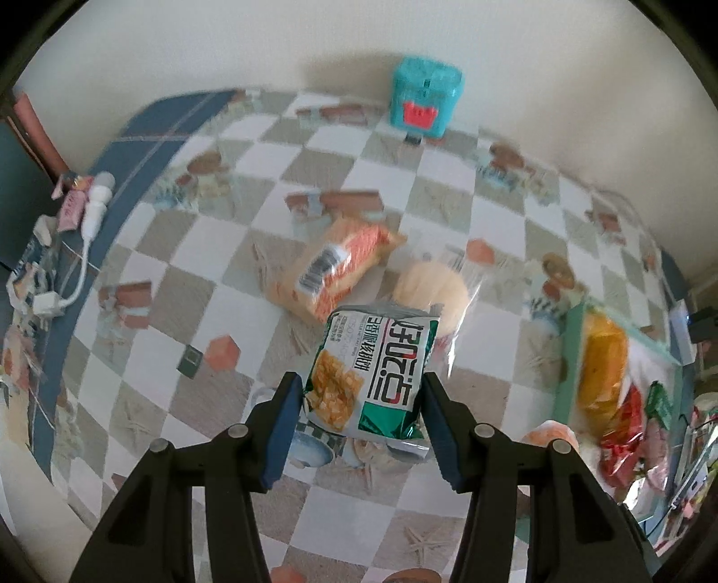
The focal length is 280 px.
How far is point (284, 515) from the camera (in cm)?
16.2
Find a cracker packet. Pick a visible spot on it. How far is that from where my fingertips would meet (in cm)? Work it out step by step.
Where the fingertips would meet: pixel (357, 380), depth ~ 13.1 cm
Cracker packet: pixel (375, 351), depth ~ 10.8 cm
Forward = object depth - fingertip depth = 10.8 - 13.1 = -2.3 cm
Right of the fingertips ~ 0.7 cm
Down from the fingertips ~ -1.8 cm
Total distance = sqrt(forward**2 + right**2 + down**2) = sqrt((-2.3)**2 + 0.7**2 + (-1.8)**2) = 3.0 cm
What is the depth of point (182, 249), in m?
0.229
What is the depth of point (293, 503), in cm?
16.6
